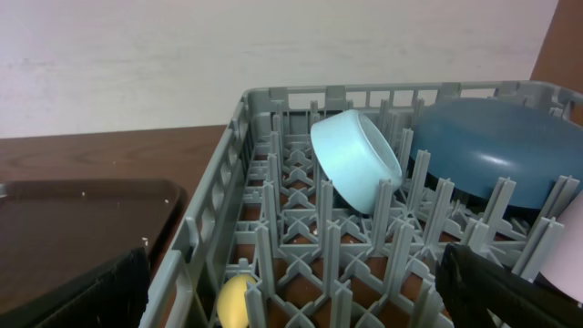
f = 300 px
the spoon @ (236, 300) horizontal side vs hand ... left
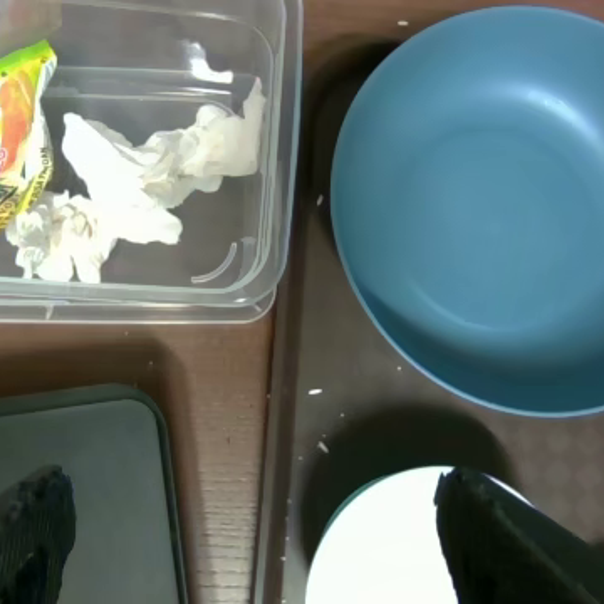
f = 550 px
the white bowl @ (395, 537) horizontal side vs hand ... right
